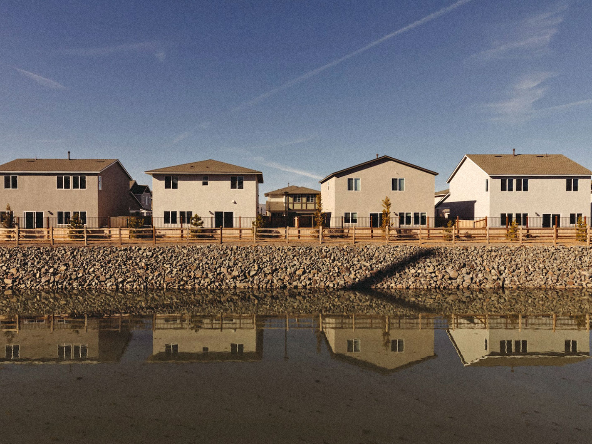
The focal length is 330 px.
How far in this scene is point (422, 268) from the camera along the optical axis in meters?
22.1

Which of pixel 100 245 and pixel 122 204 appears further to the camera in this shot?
pixel 122 204

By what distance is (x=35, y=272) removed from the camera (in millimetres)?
20611

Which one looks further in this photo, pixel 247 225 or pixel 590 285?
pixel 247 225

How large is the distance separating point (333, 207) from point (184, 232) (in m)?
14.3

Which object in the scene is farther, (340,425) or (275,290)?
(275,290)

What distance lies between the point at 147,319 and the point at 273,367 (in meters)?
7.48

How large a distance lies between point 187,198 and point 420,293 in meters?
21.6

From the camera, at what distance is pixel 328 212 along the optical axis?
35.1 metres

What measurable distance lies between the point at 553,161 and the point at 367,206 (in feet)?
64.5

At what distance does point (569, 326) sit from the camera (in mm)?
13903

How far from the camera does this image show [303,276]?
839 inches

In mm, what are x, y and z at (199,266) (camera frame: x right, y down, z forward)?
(-6272, 2875, 21462)

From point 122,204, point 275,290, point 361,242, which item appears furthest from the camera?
point 122,204

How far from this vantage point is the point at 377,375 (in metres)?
9.04

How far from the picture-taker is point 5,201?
3051 cm

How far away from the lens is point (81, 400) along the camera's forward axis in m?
7.46

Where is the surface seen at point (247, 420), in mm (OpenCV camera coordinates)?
(-999, 4079, 6821)

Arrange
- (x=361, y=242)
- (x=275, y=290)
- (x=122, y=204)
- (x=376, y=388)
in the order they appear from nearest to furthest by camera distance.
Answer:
(x=376, y=388), (x=275, y=290), (x=361, y=242), (x=122, y=204)

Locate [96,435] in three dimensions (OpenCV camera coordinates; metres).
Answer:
(-3.78, 4.04, 6.15)

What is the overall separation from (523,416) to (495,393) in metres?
0.97

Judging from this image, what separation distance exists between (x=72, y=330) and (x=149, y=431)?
27.9 ft

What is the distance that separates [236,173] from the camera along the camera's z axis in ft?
101
